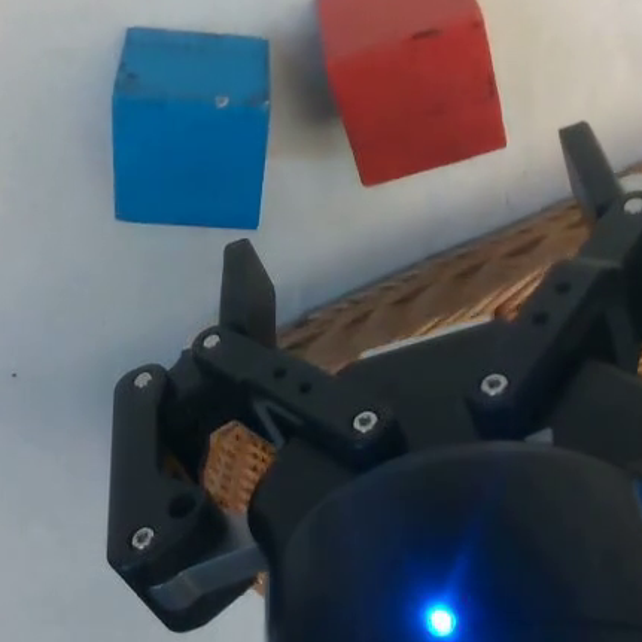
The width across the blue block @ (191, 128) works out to 49 millimeters.
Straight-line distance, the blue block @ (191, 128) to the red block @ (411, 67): 71 millimeters.
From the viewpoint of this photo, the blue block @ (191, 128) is 288 millimeters away.
